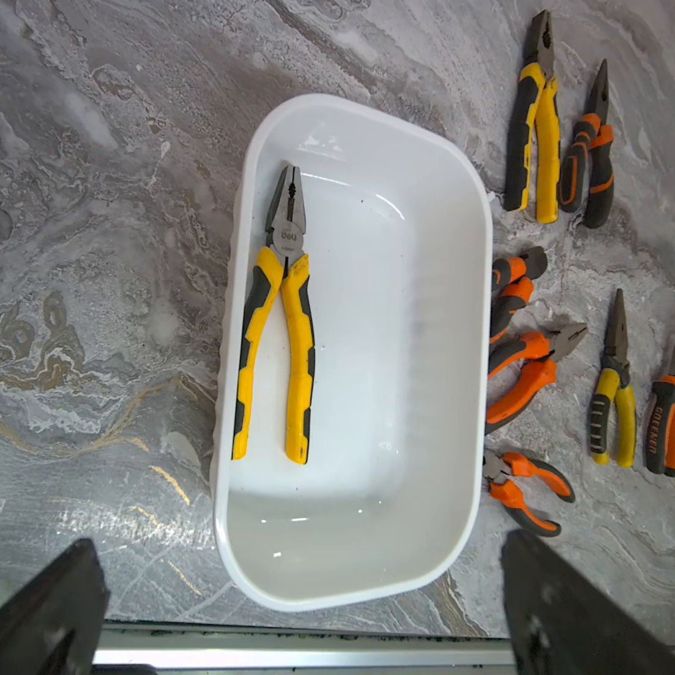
- Is the white storage box at (x=347, y=528) found on the right side of the jaws from the camera's view? Write 1 for yes and 0 for no.
= 1
- How much further along its pointing direction must the tool tip go to reach the level of the white storage box at (x=347, y=528) in centimeters? Just the number.
= 11.6
